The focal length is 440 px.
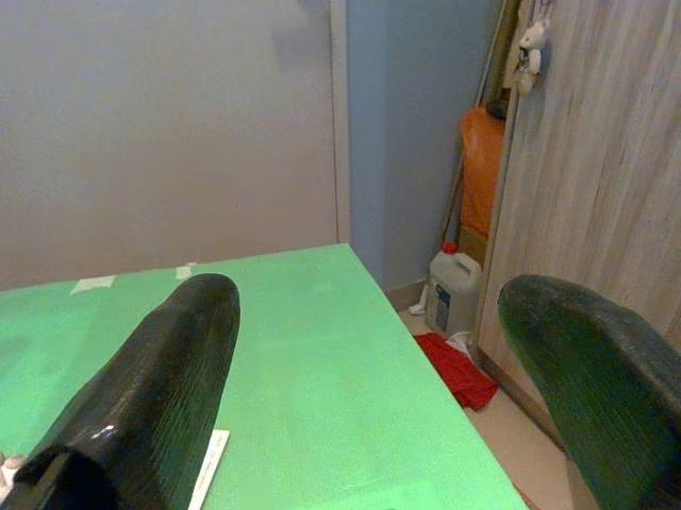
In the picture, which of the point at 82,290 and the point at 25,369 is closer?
the point at 25,369

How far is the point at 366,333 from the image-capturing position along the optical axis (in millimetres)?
441

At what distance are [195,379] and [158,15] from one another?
90.9 centimetres

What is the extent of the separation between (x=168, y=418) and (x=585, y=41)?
31.30 inches

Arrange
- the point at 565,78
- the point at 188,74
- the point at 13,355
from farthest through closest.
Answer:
the point at 188,74, the point at 565,78, the point at 13,355

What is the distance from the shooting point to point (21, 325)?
0.475 meters

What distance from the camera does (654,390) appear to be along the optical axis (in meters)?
0.061

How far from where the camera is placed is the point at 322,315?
473mm

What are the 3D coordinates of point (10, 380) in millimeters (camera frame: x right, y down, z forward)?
(-308, 114, 396)

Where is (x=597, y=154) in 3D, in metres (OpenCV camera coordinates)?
(0.395, -0.160, 0.670)

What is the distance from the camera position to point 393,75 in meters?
0.978

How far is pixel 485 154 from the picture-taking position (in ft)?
3.204

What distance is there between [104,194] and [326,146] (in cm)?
47.9

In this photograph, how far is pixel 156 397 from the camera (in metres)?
0.060

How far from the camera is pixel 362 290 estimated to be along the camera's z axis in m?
0.515

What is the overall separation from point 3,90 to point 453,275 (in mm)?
991

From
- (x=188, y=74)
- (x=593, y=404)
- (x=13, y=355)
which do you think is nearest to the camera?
(x=593, y=404)

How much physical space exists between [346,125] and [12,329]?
0.739 meters

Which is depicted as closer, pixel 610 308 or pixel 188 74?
pixel 610 308

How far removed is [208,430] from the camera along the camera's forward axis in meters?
0.080

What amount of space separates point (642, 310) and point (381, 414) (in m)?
0.520

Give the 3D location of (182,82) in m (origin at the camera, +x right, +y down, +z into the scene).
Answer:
(-0.318, -0.343, 0.841)
